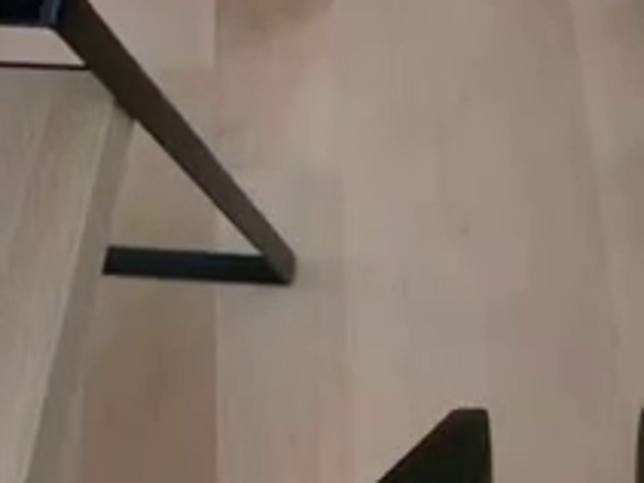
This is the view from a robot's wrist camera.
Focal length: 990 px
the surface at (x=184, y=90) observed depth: 16 inches
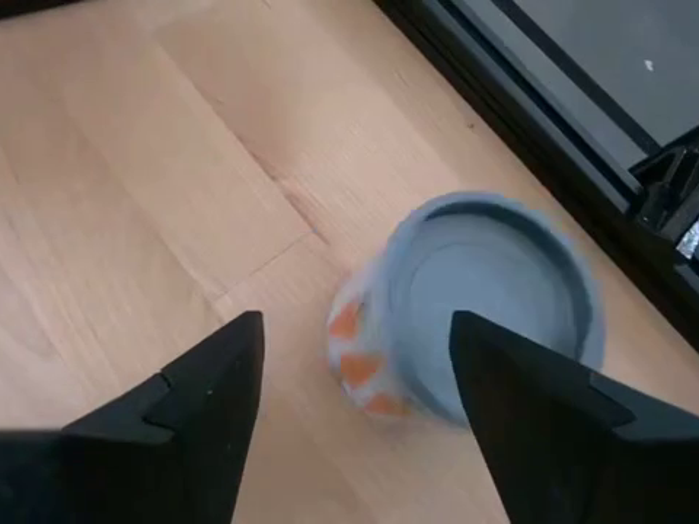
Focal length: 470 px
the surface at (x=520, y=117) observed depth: 8 inches
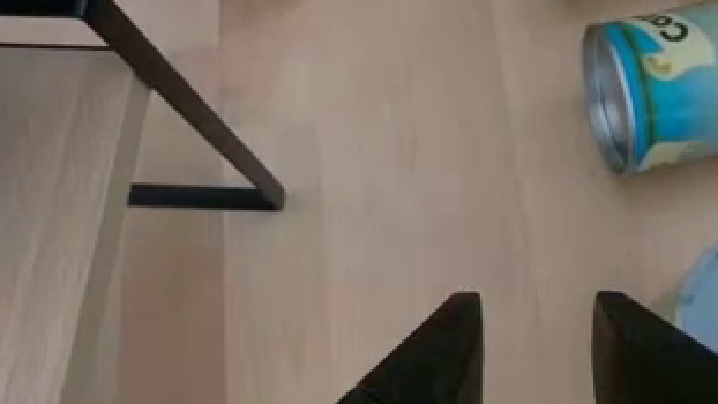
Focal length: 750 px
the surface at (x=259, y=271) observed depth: 14 inches
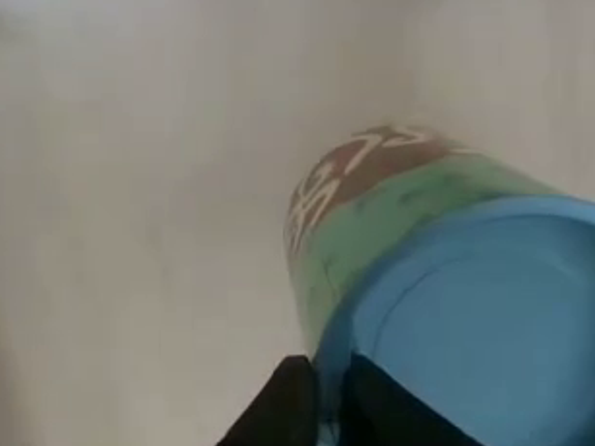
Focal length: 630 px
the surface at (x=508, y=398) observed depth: 5 inches
